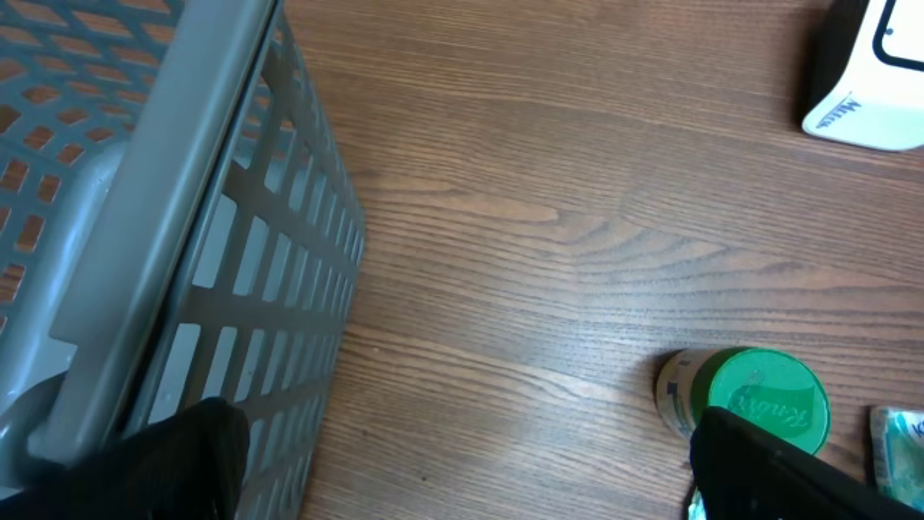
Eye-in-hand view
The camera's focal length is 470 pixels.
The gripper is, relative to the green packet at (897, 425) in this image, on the left.
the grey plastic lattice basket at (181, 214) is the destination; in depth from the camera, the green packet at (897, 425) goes closer
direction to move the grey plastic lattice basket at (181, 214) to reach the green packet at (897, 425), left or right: right
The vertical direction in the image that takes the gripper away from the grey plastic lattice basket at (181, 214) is down.
